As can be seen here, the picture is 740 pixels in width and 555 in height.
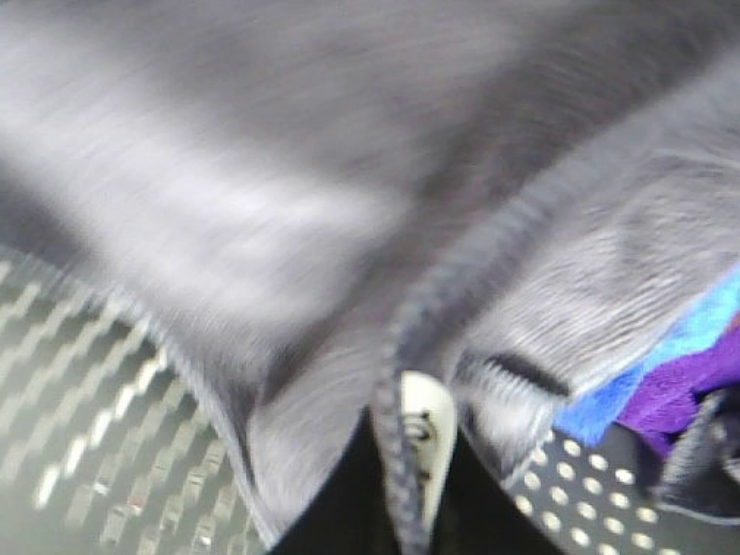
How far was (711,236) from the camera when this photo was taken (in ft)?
0.45

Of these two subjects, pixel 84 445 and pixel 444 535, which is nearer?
pixel 444 535

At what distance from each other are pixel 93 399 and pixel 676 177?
0.16 m

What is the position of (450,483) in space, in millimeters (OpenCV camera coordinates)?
(10, 25, 89)

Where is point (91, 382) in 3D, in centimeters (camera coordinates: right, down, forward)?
(-7.7, 2.9, 20.6)

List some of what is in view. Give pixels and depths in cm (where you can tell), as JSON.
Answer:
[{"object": "purple cloth", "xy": [679, 387], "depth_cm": 22.9}, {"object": "towel", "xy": [375, 135]}, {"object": "small pale tag", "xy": [427, 422], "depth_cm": 10.7}]

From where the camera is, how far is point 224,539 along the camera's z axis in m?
0.20

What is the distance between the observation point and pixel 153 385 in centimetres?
21.2

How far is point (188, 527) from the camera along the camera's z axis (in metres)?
0.20

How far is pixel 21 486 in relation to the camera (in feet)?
0.63

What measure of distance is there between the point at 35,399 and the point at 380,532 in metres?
0.15

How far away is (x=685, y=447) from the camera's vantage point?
233 millimetres

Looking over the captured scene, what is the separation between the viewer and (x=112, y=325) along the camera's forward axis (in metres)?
0.21

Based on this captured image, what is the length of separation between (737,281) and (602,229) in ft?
0.10

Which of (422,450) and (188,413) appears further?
(188,413)

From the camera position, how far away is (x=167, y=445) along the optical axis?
0.683ft

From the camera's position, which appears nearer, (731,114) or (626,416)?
(731,114)

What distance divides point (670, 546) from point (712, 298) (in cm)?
12.0
